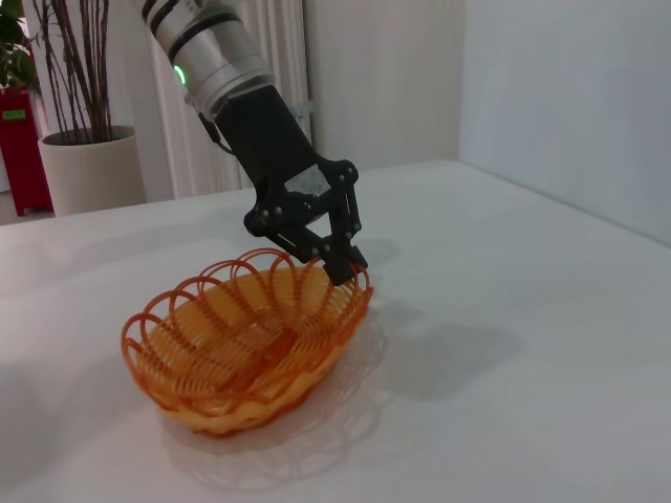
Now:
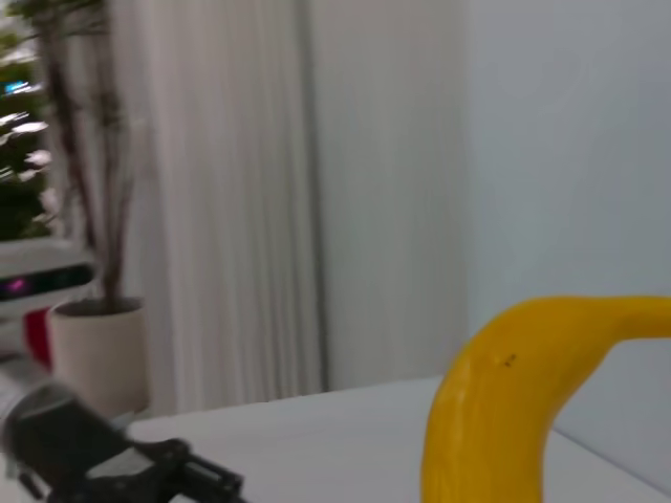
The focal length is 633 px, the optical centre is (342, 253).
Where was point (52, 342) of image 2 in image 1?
[47, 170]
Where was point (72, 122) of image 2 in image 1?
out of view
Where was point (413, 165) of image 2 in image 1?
out of view
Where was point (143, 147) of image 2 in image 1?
out of view
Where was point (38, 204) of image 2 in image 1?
[18, 32]
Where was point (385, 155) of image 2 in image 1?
out of view
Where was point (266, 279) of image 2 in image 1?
hidden
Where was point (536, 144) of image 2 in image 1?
out of view
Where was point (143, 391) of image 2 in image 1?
hidden
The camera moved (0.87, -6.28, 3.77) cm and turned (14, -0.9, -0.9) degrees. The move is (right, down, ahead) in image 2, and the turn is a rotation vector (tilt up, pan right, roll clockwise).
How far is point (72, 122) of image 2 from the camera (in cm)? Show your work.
In image 1: out of view, so can't triangulate
Depth by eye ≈ 230.5 cm
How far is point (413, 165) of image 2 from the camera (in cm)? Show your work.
In image 1: out of view, so can't triangulate
Depth by eye ≈ 138.6 cm
